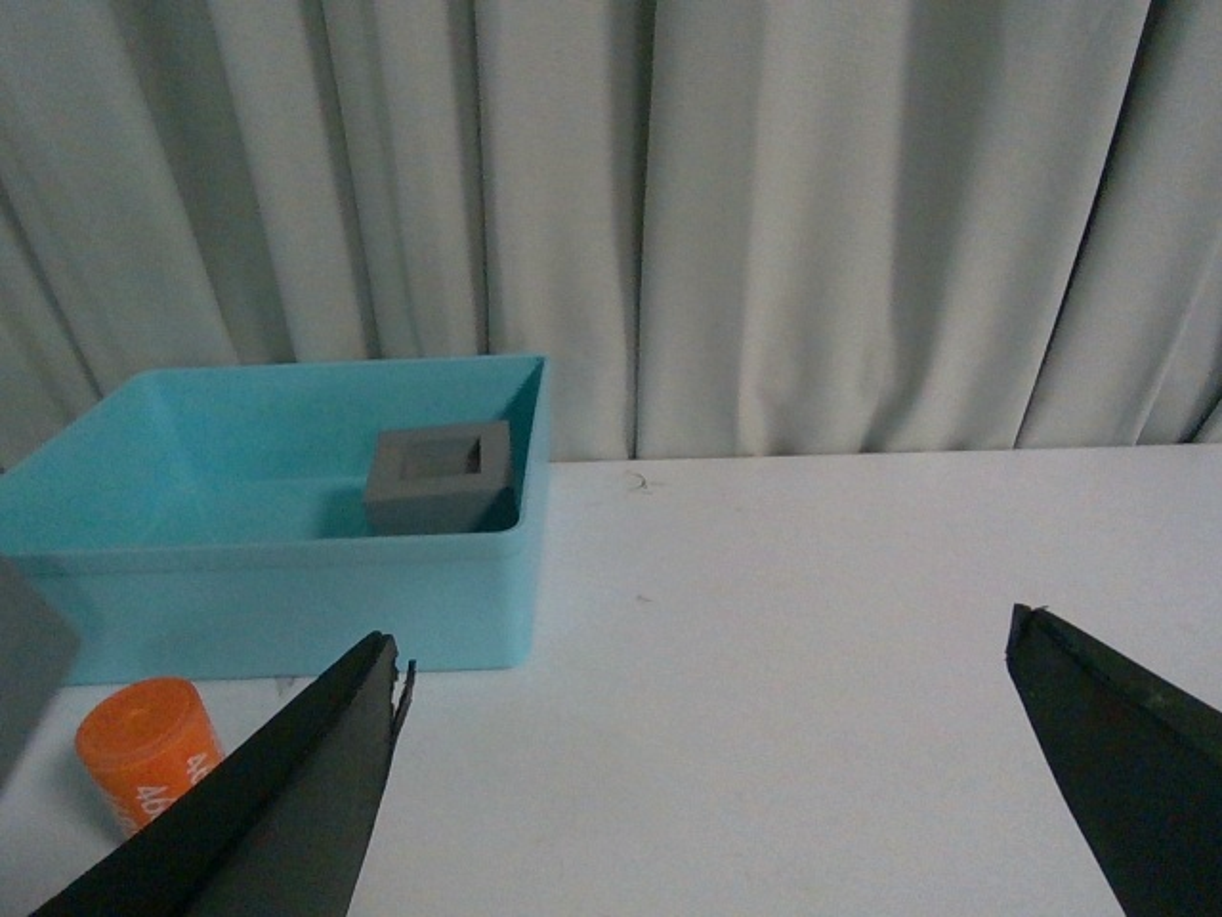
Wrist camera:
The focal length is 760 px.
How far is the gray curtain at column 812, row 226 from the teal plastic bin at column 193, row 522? ~510mm
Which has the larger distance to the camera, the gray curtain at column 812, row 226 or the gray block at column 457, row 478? the gray curtain
